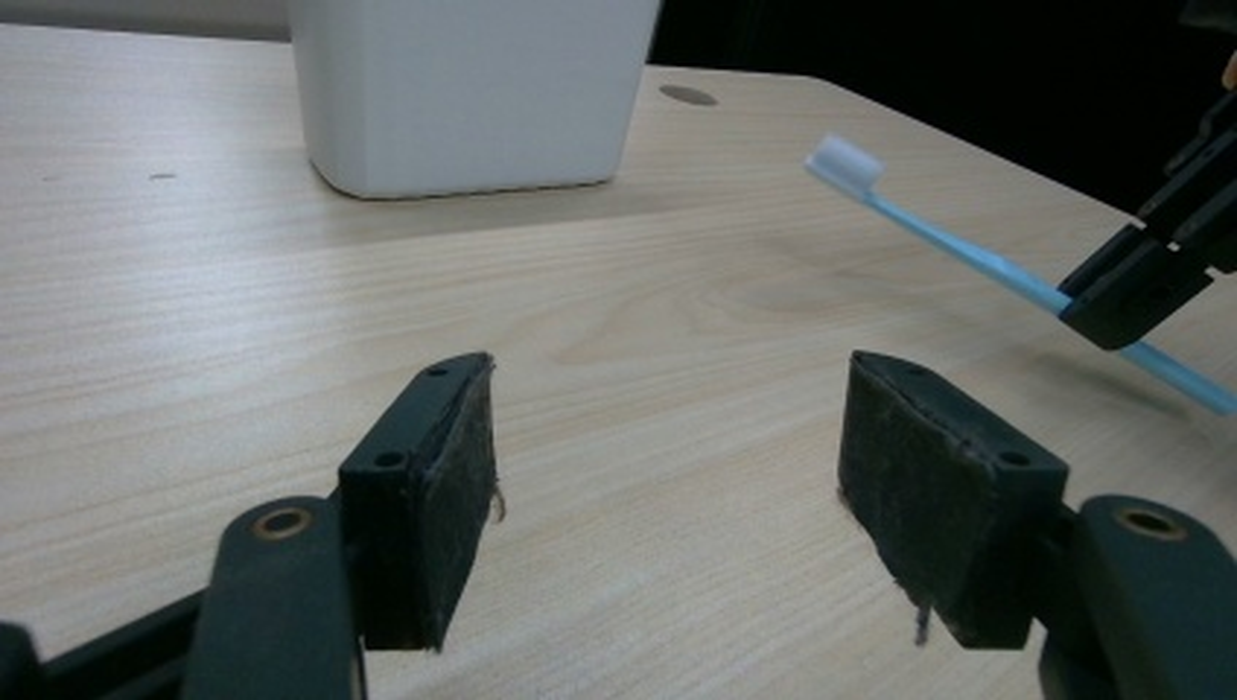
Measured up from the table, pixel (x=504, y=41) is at 0.067 m.
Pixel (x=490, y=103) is 0.042 m above the table.
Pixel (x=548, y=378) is 0.000 m above the table.
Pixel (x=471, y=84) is 0.050 m above the table.
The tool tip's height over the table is 0.054 m.
